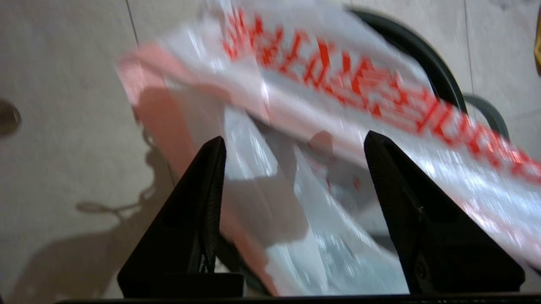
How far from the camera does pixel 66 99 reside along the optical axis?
1.372 ft

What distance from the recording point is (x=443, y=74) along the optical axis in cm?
24.2

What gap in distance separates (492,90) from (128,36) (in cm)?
70.9

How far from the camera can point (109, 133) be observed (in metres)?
0.43

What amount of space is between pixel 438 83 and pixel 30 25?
53.8 cm

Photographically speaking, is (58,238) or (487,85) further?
(487,85)

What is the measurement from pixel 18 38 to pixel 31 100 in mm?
89

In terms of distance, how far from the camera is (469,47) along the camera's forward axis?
54.3cm

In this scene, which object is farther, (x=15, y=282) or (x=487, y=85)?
(x=487, y=85)

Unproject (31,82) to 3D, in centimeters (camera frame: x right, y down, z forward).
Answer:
(-35.2, -11.0, 40.6)

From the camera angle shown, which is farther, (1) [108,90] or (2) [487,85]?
(2) [487,85]

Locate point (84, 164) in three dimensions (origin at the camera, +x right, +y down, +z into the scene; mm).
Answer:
(-290, 13, 432)

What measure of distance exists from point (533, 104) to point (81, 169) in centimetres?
90.9

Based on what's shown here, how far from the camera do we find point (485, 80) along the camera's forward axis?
0.56 m

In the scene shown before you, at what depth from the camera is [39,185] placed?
42.1cm

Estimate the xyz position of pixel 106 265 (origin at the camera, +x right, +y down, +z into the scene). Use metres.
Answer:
(-0.267, 0.180, 0.453)

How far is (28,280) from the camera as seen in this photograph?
0.43 meters

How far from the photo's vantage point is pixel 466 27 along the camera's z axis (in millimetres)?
537

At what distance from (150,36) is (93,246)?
352mm

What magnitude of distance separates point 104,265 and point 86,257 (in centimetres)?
3.0

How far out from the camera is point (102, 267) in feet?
1.48
